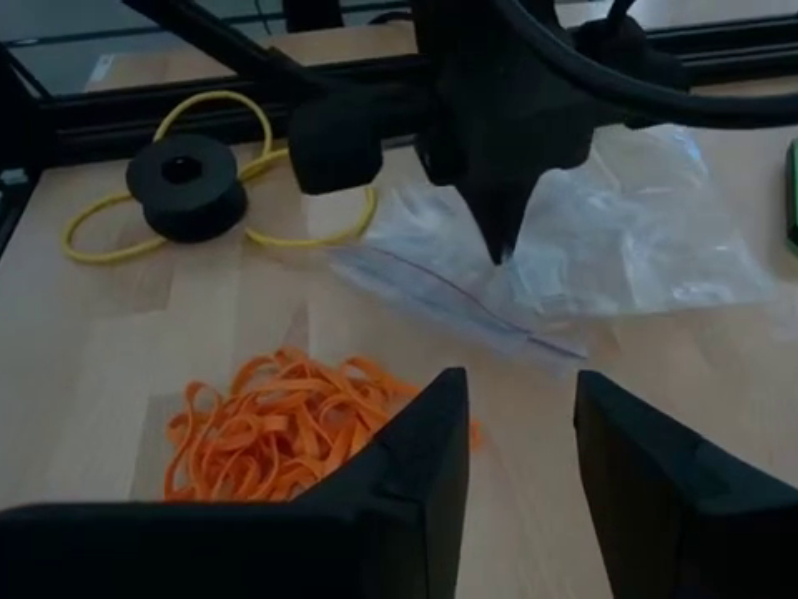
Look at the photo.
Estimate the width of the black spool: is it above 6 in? No
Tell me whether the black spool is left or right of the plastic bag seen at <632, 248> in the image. Left
